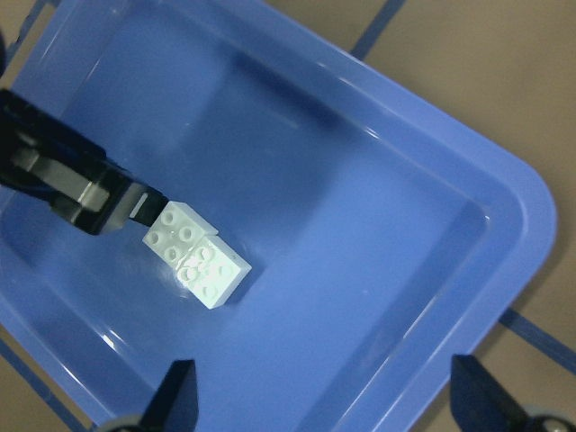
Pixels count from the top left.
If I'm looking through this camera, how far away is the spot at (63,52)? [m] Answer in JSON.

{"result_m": 0.319}

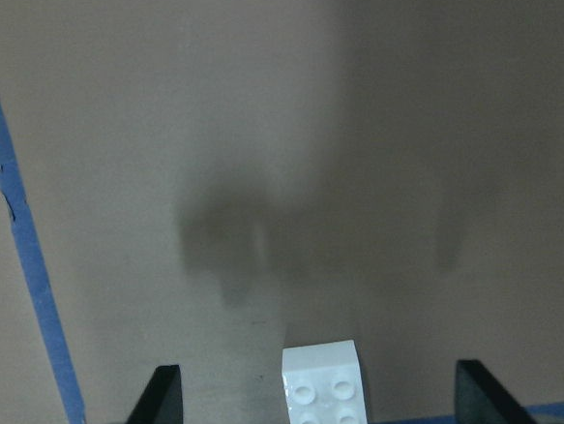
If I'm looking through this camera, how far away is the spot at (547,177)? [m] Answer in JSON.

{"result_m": 0.181}

